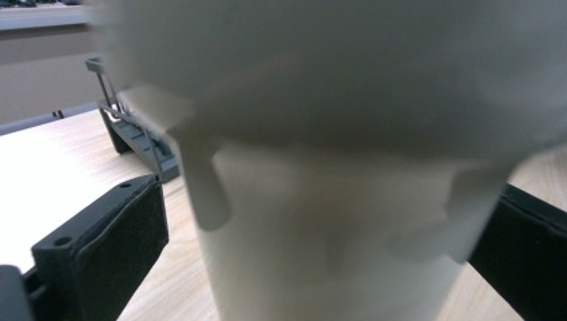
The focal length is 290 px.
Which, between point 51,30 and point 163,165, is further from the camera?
point 51,30

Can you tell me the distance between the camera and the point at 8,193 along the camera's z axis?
268 mm

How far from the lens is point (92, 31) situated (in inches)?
52.95

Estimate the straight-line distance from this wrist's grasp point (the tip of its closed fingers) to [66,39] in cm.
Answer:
161.8

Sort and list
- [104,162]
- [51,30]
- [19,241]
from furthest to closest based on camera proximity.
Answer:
1. [51,30]
2. [104,162]
3. [19,241]

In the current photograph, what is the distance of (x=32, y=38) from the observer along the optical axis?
1.20 meters

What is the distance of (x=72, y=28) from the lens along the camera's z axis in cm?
128.8

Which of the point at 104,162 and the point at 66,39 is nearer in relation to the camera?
the point at 104,162

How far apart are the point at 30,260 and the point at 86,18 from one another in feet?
4.84

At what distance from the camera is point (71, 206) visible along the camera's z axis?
249 mm

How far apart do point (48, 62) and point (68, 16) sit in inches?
8.54

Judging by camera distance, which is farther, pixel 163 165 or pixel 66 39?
pixel 66 39

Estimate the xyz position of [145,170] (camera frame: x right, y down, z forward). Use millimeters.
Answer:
(-141, 10, 296)

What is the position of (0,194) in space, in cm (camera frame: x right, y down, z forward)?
(-26.2, 3.1, 26.7)

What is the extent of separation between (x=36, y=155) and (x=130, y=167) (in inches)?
5.02

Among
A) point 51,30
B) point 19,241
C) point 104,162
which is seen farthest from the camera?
point 51,30

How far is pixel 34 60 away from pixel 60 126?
1170 millimetres

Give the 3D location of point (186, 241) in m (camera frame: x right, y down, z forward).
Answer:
(-0.071, 0.059, 0.212)

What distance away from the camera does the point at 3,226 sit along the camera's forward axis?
0.753 feet

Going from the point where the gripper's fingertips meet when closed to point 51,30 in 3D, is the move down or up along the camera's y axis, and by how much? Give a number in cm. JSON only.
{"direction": "up", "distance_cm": 56.6}

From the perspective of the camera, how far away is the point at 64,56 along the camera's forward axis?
1.30 m

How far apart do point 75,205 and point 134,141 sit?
7.6 cm

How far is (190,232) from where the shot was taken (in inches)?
8.65

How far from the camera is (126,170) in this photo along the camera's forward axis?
29.8 centimetres

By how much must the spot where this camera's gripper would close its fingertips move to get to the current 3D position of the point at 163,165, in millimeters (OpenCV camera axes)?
(-123, -3, 160)

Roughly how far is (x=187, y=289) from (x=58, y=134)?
335 mm
